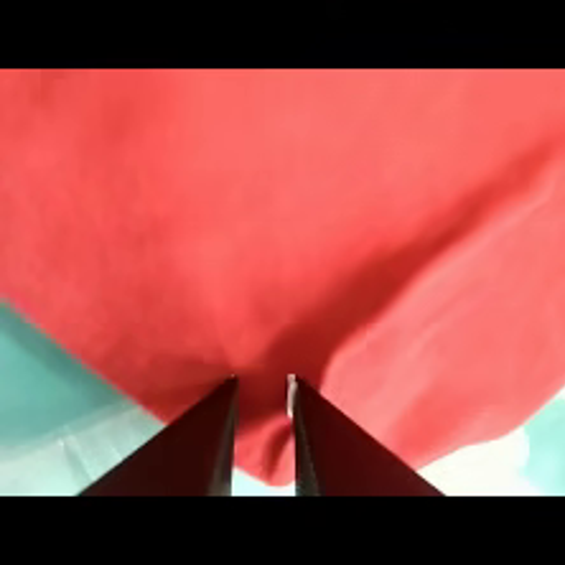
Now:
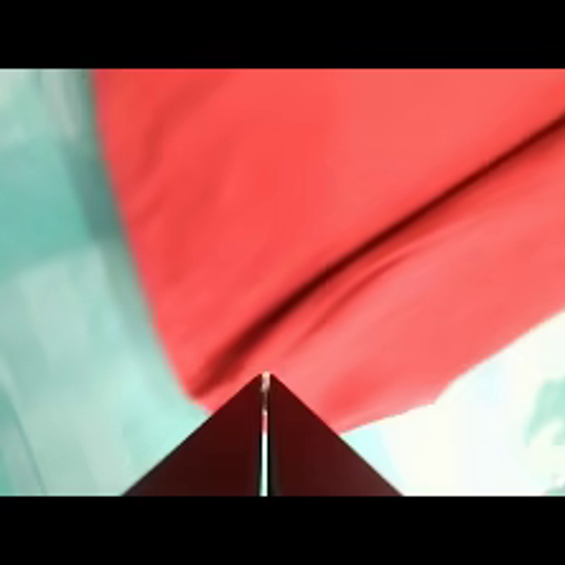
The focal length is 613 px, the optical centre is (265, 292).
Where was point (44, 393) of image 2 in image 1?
out of view
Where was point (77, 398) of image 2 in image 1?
out of view
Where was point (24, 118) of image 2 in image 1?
out of view
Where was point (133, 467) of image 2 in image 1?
out of view
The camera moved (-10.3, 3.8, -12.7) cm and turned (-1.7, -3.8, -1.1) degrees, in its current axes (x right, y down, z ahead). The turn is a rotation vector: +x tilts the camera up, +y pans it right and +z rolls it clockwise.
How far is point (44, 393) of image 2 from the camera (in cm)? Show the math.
Same point in image 1: out of view, so can't triangulate
Depth: about 24.4 cm
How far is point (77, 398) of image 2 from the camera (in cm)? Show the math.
Same point in image 1: out of view, so can't triangulate
Depth: about 25.1 cm
